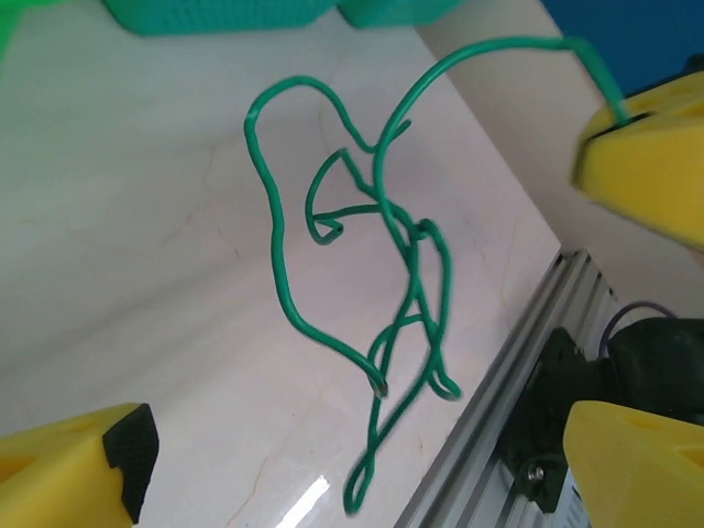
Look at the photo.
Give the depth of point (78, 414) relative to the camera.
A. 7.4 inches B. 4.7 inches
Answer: A
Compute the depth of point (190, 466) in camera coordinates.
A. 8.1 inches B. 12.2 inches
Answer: A
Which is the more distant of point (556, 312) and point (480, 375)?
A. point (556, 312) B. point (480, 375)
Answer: A
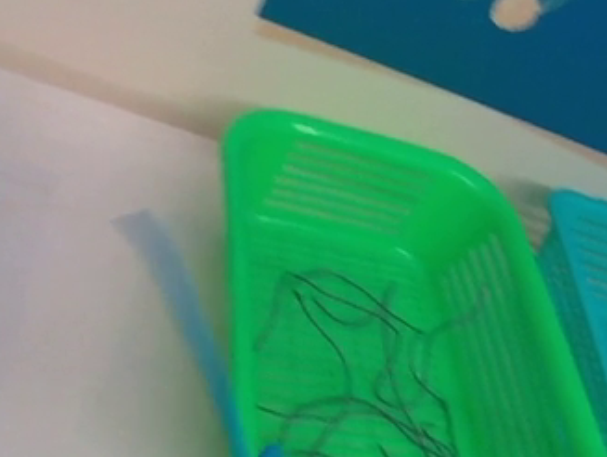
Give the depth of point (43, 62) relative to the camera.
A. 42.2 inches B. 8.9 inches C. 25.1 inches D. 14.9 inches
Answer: C
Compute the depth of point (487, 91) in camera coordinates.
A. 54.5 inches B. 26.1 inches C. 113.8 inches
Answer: B
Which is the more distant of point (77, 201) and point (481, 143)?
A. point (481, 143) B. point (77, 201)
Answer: A
